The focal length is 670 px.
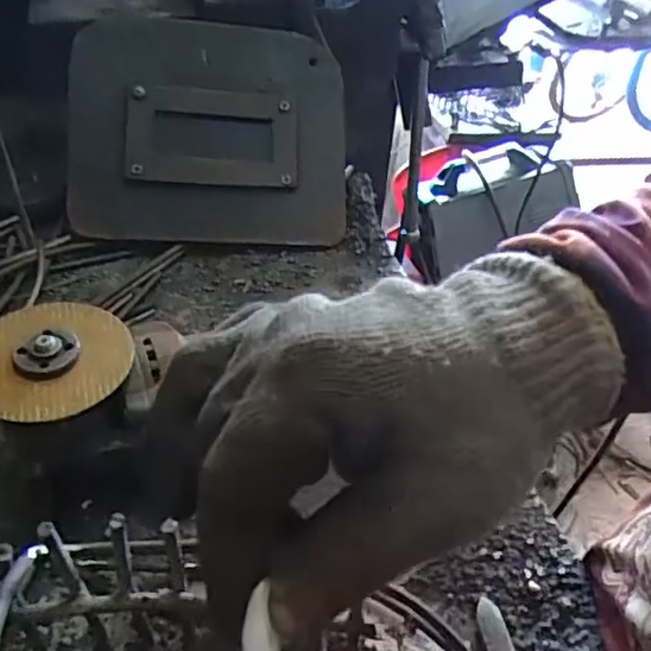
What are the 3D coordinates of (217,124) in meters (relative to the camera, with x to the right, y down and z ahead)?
(-0.086, -0.162, 0.540)

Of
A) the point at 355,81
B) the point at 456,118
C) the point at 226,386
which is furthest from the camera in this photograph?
the point at 456,118

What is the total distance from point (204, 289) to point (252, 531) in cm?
33.8

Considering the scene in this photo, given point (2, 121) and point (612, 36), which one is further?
point (612, 36)

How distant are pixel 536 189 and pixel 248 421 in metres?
1.463

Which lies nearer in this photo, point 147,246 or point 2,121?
point 147,246

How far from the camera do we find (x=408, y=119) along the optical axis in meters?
0.713

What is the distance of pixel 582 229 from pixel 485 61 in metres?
1.128

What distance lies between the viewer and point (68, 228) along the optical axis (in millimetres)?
519

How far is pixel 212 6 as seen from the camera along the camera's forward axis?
549 millimetres

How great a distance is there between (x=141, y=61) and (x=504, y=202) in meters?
1.161

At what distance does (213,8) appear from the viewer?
0.549 metres

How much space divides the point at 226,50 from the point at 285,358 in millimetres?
435

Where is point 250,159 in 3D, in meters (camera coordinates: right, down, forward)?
(-0.059, -0.130, 0.529)

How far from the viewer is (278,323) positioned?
0.692 ft

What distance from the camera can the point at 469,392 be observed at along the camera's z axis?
0.189 metres

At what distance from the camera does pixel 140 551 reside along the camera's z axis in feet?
0.872

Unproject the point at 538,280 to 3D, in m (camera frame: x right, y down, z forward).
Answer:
(0.069, -0.014, 0.217)

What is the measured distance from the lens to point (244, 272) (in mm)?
523

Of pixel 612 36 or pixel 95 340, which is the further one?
pixel 612 36

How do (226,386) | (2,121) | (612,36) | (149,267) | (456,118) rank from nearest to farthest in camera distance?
(226,386), (149,267), (2,121), (612,36), (456,118)

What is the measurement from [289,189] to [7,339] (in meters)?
0.278

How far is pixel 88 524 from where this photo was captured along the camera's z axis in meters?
0.353
